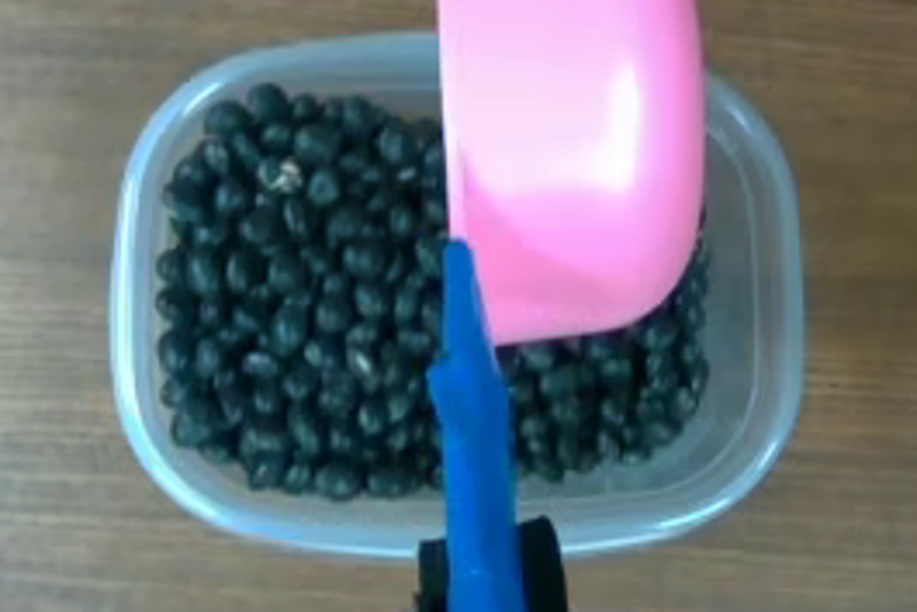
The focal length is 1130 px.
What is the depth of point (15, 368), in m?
0.32
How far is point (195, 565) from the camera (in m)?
0.32
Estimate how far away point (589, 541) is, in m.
0.26
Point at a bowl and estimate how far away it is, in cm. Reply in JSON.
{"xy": [617, 506], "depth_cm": 26.1}
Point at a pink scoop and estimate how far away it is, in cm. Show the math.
Position in the image: (572, 77)
Opposite edges: (445, 98), (704, 86)
Size in pixels = sqrt((704 - 445)^2 + (98 - 86)^2) = 259 px
True size ≈ 3.3 cm
Depth = focal length * true size / size in pixels = 1130 * 3.3 / 259 = 14.4 cm
